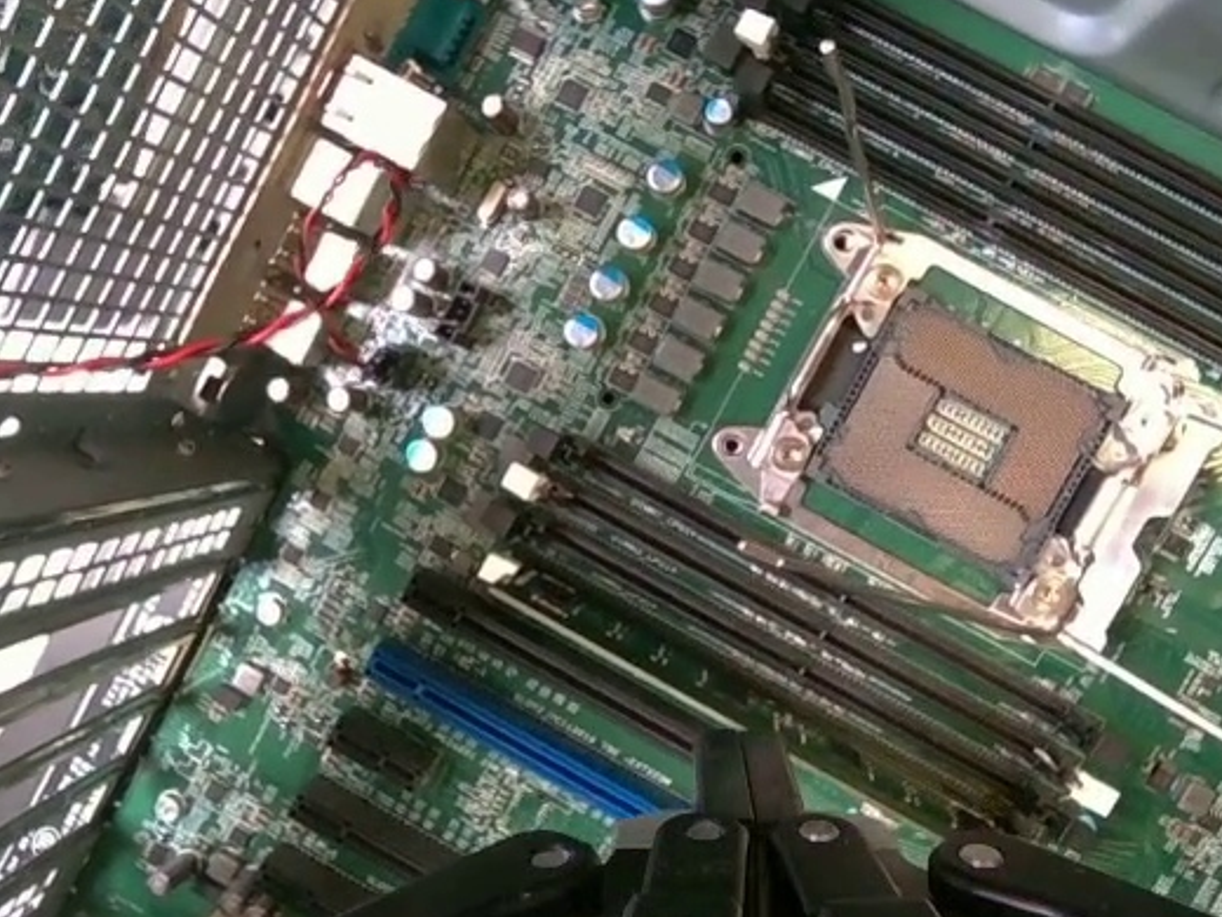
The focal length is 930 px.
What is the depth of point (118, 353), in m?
0.18
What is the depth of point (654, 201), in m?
0.23
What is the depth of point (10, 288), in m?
0.15
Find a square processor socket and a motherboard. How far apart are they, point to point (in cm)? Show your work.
Square processor socket: pixel (967, 438), depth ≈ 22.3 cm
Motherboard: pixel (992, 480), depth ≈ 22.1 cm
Gap in the image plane ≈ 1.2 cm
Depth gap = 22.3 - 22.1 = 0.2 cm
Straight-line distance = sqrt(gap in the image plane^2 + depth gap^2) = sqrt(1.2^2 + 0.2^2) = 1.2 cm
